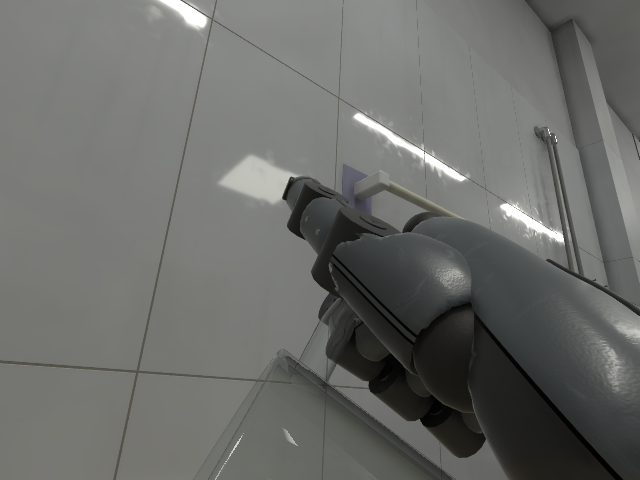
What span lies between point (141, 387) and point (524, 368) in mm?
420

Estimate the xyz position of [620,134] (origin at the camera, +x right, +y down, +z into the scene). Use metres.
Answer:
(1.787, -0.627, 2.320)

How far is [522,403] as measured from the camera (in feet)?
0.199

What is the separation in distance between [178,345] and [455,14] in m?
1.256

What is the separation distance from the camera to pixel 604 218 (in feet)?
4.897

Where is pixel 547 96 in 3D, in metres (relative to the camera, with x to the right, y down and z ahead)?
(0.925, -0.583, 1.586)

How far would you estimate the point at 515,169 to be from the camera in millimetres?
1161

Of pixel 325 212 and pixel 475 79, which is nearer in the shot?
pixel 325 212

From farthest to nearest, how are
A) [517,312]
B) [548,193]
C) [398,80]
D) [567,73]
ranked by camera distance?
[567,73], [548,193], [398,80], [517,312]

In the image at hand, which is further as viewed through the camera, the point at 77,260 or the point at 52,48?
the point at 52,48

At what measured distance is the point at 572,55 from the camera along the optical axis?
1770 millimetres

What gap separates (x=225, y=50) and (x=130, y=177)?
263 mm

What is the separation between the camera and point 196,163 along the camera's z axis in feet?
1.655

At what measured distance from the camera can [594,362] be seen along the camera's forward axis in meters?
0.057

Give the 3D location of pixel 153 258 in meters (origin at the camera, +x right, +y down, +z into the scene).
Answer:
(-0.188, 0.021, 0.440)

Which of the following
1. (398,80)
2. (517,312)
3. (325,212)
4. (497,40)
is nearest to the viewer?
(517,312)

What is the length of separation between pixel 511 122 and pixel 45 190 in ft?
4.159

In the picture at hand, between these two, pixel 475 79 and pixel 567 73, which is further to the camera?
pixel 567 73

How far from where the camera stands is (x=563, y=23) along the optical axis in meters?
1.849

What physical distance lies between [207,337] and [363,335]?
37.0 centimetres

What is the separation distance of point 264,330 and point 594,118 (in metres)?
1.761

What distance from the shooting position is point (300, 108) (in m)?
0.652

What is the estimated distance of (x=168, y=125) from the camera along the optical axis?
0.494 meters
